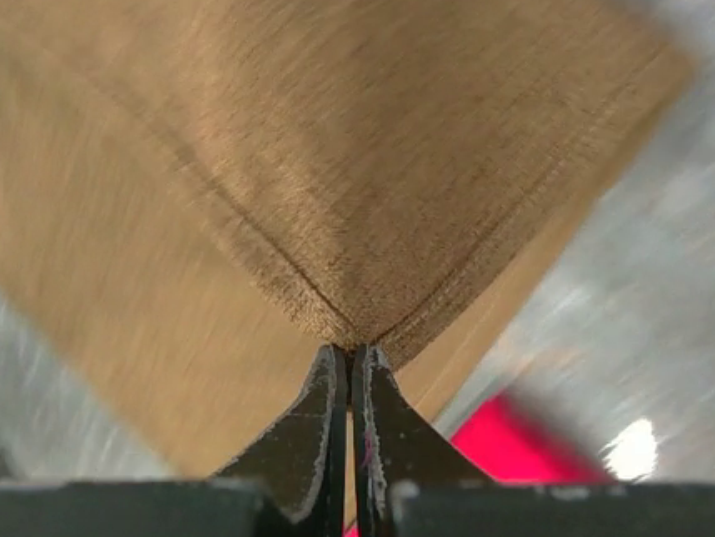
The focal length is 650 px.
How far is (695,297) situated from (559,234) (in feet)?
0.171

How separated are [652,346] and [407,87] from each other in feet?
0.426

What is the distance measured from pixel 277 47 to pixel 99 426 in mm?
267

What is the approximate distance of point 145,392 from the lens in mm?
364

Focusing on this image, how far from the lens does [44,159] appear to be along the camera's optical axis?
0.376 metres

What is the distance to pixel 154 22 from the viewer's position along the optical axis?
0.254 m

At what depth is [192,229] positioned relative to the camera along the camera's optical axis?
0.331 metres

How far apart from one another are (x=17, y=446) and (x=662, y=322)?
0.399 meters

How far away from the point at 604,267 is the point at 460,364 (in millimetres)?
69

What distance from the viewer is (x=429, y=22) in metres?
0.218

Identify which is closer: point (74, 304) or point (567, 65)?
point (567, 65)

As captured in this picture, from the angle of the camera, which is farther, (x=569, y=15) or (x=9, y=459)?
(x=9, y=459)

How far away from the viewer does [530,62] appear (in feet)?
0.681

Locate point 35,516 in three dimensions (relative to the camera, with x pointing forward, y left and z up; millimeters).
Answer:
(33, 16, -13)

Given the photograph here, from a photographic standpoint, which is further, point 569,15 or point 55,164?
point 55,164

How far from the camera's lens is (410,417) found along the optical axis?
100 mm

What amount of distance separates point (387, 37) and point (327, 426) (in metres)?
0.157

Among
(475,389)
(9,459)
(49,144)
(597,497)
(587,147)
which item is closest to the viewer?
(597,497)

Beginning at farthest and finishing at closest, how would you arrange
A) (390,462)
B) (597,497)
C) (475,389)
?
(475,389) > (390,462) > (597,497)

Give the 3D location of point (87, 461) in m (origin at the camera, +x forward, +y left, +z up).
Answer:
(0.396, 0.165, -0.118)

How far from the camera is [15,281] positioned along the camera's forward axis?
1.326 ft

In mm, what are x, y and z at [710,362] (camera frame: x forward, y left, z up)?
(230, -126, -34)

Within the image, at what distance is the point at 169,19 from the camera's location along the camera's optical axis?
0.252 m
